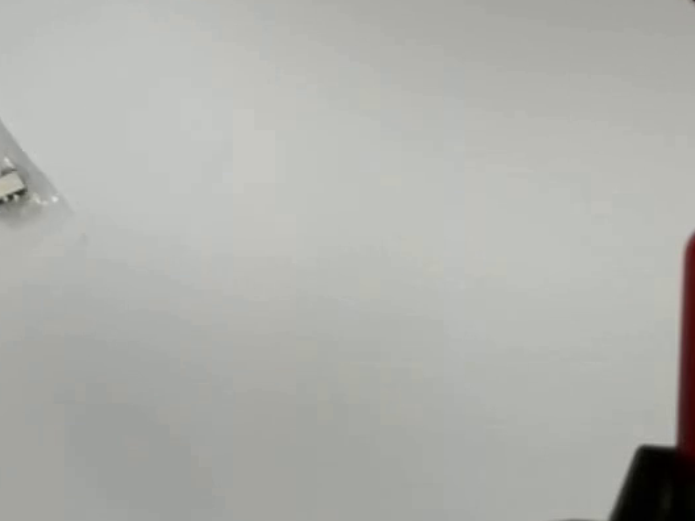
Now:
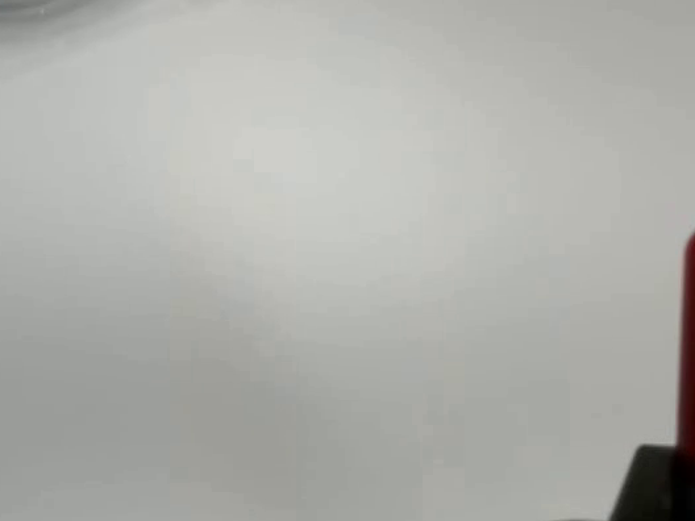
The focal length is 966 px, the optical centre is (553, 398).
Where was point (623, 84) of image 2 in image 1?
[454, 315]
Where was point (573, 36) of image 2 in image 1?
[401, 261]
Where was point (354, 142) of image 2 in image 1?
[194, 412]
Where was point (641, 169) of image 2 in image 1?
[477, 410]
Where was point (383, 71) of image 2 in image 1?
[214, 324]
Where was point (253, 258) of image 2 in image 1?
out of view
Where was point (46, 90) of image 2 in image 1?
out of view
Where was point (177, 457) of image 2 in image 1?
out of view
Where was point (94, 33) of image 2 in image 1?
out of view
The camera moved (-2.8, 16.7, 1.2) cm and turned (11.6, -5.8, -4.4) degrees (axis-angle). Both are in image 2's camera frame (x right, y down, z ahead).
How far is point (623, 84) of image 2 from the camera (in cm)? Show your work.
Same point in image 1: (454, 315)
Lens distortion: small
Corrected for the turn = (454, 315) rotated by (-11.6, 5.8, 4.4) degrees = (551, 508)
Parallax in y = 508 − 84 = 424 px
Pixels from centre = 508 − 398 = 110 px
Depth = (focal length × move down − pixels from centre × move ahead) / parallax = (966 × 16.7 − 110 × 1.2) / 424 = (16132.2 − 132) / 424 = 16000.2 / 424 = 37.7 cm
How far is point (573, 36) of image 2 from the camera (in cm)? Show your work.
Same point in image 1: (401, 261)
Lens distortion: small
Corrected for the turn = (401, 261) rotated by (-11.6, 5.8, 4.4) degrees = (504, 451)
Parallax in y = 451 − 36 = 415 px
Pixels from centre = 451 − 398 = 53 px
Depth = (focal length × move down − pixels from centre × move ahead) / parallax = (966 × 16.7 − 53 × 1.2) / 415 = (16132.2 − 63.6) / 415 = 16068.6 / 415 = 38.7 cm
